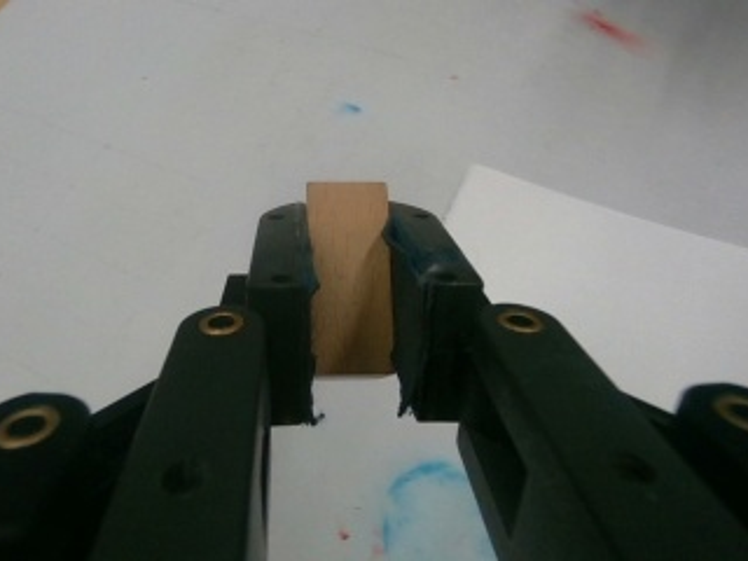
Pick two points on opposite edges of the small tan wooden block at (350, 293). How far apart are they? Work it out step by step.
Real size ≈ 3.9 cm
Edge pixels: (346, 184), (353, 373)
Size in pixels = √((353 - 346)² + (373 - 184)²) = 189 px
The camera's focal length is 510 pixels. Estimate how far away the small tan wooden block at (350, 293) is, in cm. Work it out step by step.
Distance from the camera = focal length × real size / size in pixels = 510 × 3.9 / 189 = 10.5 cm
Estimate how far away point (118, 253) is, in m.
0.252
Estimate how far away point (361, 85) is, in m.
0.282
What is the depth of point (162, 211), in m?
0.260
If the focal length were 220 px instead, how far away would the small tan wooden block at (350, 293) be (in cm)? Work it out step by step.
Distance from the camera = focal length × real size / size in pixels = 220 × 3.9 / 189 = 4.5 cm
